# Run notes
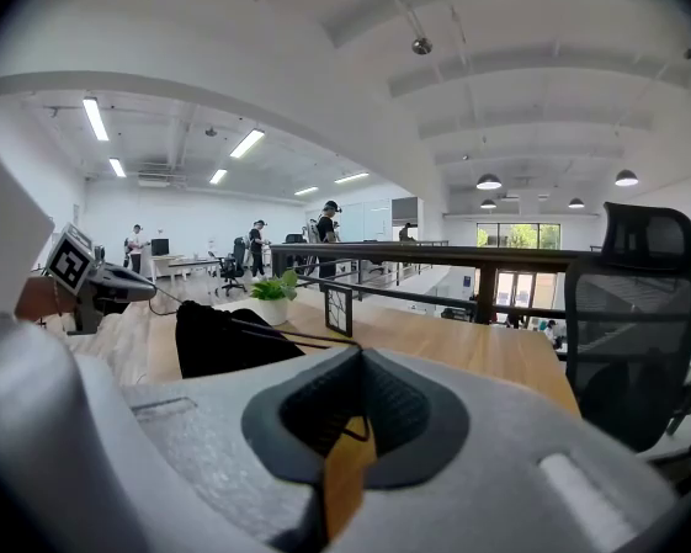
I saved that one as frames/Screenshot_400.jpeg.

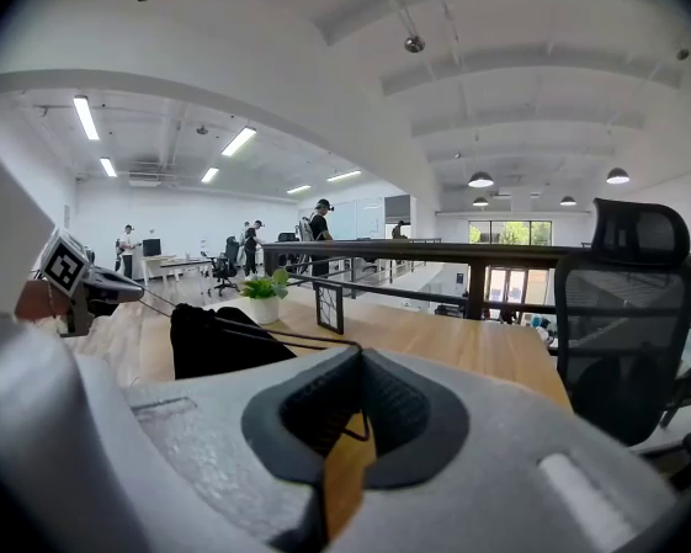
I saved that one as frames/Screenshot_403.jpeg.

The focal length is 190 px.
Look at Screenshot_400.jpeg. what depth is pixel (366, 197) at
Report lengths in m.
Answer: 5.14
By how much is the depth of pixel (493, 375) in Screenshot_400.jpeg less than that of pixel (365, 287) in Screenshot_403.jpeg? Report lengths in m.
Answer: 0.66
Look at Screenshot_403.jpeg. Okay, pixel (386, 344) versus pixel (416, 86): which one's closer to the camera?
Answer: pixel (386, 344)
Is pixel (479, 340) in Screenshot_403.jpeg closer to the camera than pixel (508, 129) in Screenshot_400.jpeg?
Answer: yes
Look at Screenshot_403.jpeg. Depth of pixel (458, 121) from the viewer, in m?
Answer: 2.55
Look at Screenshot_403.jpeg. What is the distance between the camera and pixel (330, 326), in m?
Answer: 0.58
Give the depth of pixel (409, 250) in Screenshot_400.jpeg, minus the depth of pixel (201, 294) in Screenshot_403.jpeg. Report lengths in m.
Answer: -2.45
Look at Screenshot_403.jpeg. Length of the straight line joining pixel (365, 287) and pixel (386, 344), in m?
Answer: 0.51
